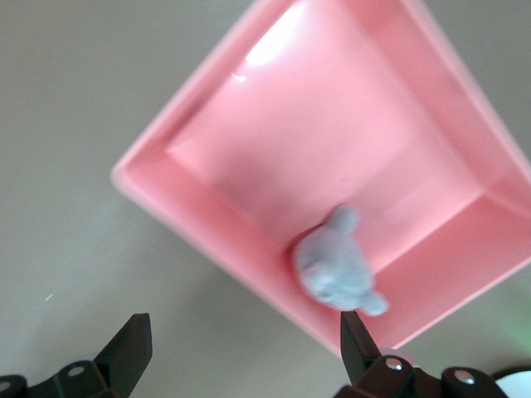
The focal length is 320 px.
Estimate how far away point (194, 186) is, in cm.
33.3
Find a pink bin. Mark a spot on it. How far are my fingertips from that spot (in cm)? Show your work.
Where the fingertips would meet: pixel (246, 317), depth ≈ 16.4 cm
Pink bin: pixel (332, 141), depth ≈ 34.5 cm
Forward = object depth - fingertip depth = 34.5 - 16.4 = 18.1 cm
Right of the fingertips ≈ 8.0 cm
Down from the fingertips ≈ -12.3 cm
Distance = √(forward² + right² + down²) = √(18.1² + 8.0² + (-12.3)²) = 23.3 cm
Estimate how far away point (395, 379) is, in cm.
9.6
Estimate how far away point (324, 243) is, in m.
0.344
